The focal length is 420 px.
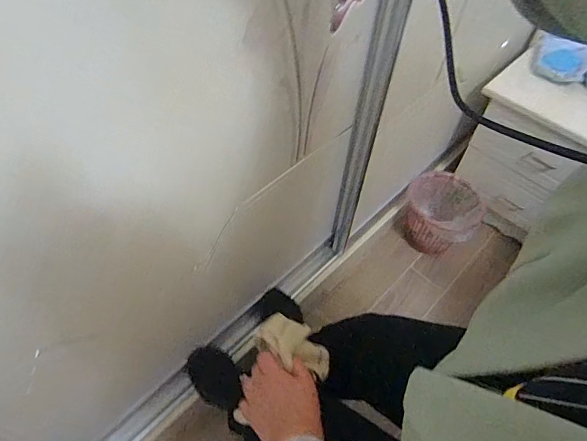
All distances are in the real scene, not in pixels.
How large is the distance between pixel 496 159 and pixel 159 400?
1.115 metres

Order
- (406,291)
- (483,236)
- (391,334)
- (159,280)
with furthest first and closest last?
(483,236) > (406,291) > (391,334) > (159,280)

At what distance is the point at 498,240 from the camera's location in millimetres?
1380

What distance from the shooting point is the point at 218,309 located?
3.315 ft

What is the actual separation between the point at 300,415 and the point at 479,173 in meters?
1.011

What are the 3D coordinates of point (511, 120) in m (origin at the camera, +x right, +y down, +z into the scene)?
(0.591, -0.273, 1.141)

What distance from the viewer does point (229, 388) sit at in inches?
39.51

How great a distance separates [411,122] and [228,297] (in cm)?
69.0

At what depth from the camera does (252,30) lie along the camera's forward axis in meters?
0.501

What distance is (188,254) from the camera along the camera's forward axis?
2.693 ft

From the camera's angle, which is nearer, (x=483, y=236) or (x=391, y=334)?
(x=391, y=334)

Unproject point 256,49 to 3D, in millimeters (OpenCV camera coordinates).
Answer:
(-47, -217, 526)

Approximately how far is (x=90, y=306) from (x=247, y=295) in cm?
43.5

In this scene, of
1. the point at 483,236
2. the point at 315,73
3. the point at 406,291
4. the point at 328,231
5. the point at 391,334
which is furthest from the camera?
the point at 483,236

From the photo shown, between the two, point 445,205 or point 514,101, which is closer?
point 514,101

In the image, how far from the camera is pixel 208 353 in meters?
0.995

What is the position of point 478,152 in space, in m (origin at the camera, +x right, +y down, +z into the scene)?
(0.555, -0.205, 1.261)

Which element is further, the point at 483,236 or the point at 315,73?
the point at 483,236

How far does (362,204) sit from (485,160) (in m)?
0.390

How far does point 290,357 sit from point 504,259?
3.251 feet

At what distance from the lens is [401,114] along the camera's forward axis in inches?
45.47

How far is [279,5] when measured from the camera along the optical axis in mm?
504

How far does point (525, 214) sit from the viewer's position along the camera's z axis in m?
1.316
